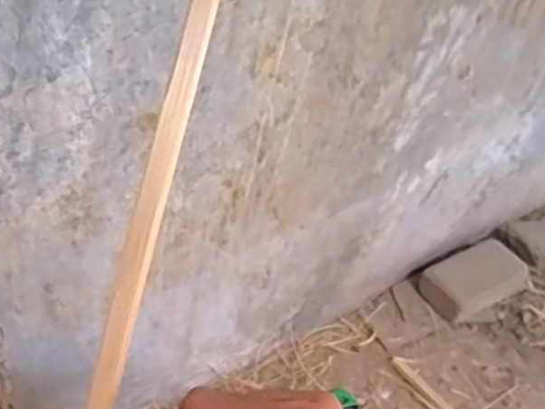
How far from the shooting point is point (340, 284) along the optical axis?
47.53 inches

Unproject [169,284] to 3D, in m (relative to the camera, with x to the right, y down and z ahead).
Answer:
(-0.130, 0.100, 0.842)

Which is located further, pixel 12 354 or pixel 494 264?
pixel 494 264

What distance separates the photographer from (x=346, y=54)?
0.80 meters

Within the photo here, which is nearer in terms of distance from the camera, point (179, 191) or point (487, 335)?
point (179, 191)

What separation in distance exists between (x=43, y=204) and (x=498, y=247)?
40.62 inches

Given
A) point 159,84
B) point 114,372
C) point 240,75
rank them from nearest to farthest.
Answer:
point 114,372 → point 159,84 → point 240,75

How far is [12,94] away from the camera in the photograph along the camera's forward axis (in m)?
0.54

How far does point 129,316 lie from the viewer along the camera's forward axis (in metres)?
0.31

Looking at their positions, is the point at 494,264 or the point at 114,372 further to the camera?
the point at 494,264

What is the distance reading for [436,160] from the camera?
112.7 centimetres

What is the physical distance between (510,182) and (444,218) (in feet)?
0.59

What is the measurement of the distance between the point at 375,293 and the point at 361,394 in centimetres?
21.9

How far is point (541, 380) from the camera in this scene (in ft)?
4.14

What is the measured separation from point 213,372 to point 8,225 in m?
0.54

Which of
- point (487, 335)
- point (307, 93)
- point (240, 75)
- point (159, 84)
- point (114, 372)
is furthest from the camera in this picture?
point (487, 335)

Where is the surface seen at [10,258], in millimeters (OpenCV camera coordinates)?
(-256, 52, 641)

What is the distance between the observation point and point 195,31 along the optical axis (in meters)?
0.32

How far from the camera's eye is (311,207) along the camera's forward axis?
0.96 metres

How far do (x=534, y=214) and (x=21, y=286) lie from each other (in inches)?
49.04

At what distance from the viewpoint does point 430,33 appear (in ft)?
2.89

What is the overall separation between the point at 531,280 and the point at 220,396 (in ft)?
4.00

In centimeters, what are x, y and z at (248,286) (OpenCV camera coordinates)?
(-3.5, 11.9, 98.6)
